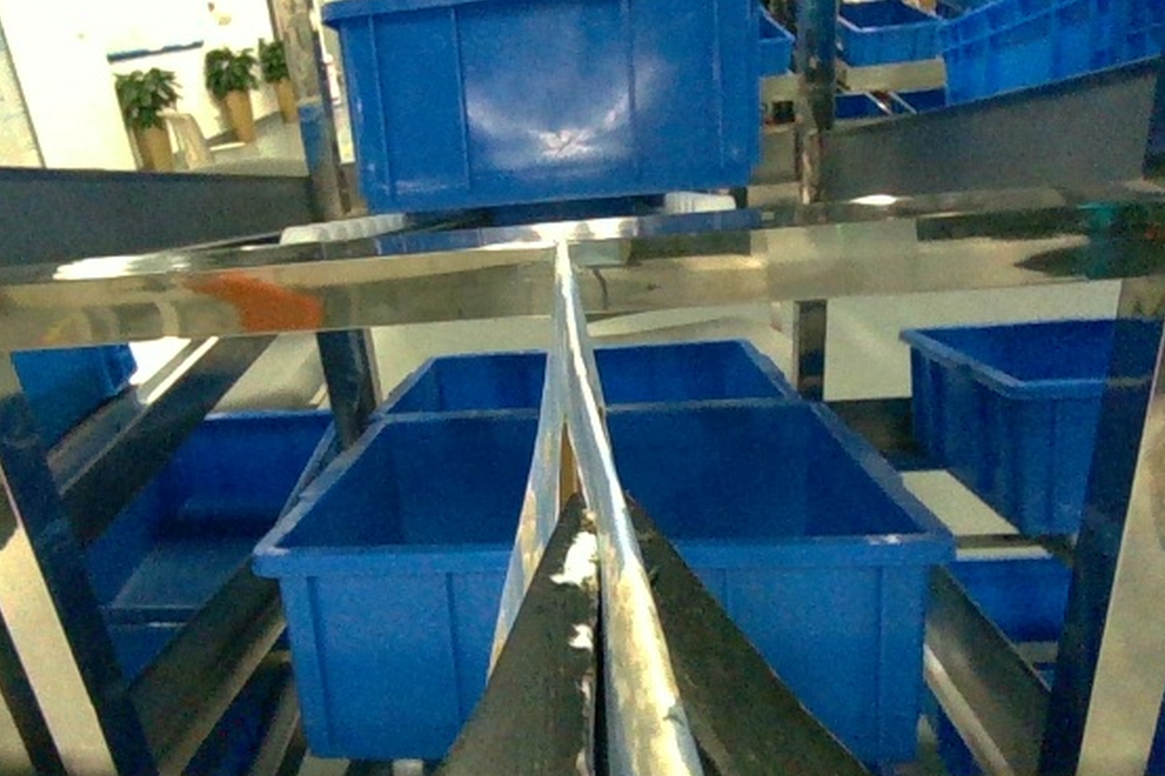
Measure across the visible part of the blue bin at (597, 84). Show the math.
Real span ≈ 32.4 cm
Edge pixels: (352, 108), (756, 70)
Span in pixels = √((756 − 352)² + (108 − 70)²) = 406 px
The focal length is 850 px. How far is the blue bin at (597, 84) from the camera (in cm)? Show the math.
Distance from the camera = focal length × real span ÷ span in pixels = 850 × 32.4 ÷ 406 = 67.8 cm
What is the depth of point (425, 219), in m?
0.719
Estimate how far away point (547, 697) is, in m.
0.067
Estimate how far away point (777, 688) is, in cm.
6.9
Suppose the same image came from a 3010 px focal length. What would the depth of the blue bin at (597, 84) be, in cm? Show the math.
Distance from the camera = focal length × real span ÷ span in pixels = 3010 × 32.4 ÷ 406 = 240.2 cm
